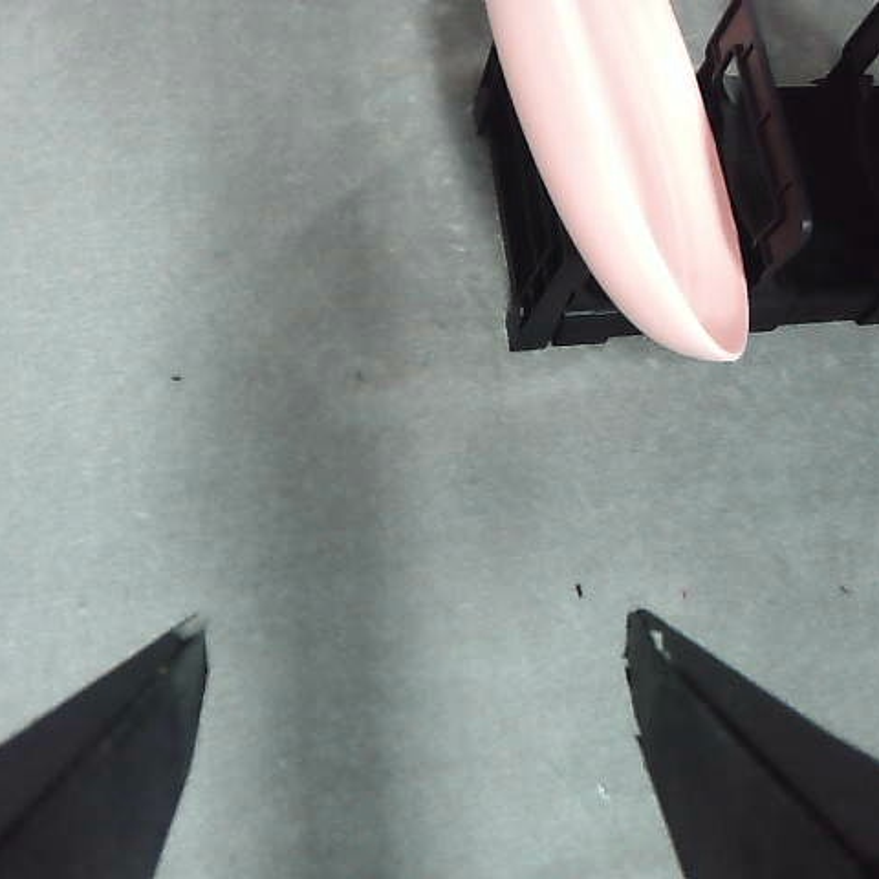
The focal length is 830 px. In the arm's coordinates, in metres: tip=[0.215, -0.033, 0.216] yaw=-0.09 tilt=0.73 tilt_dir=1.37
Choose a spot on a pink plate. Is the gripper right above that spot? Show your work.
Pink plate: at (601, 83)
Going straight down, the gripper lands at: (370, 712)
Error right in the image ≈ 0.055 m
Error up in the image ≈ 0.157 m
Image right, in the arm's axes = (cos(yaw), sin(yaw)) = (cos(-0.09), sin(-0.09)) = (0.996, -0.090)
Image up, in the arm's axes = (-sin(yaw), cos(yaw)) = (0.090, 0.996)
Move = error right × image right + error up × image up = 0.055 × (0.996, -0.090) + 0.157 × (0.090, 0.996) = (0.069, 0.151) m
New position = tip + move = (0.215, -0.033) + (0.069, 0.151) = (0.284, 0.118) m
Length of the move = √(0.069² + 0.151²) = 0.166 m
Lined up (within 0.02 m)? 0.166 ≥ 0.02, so no
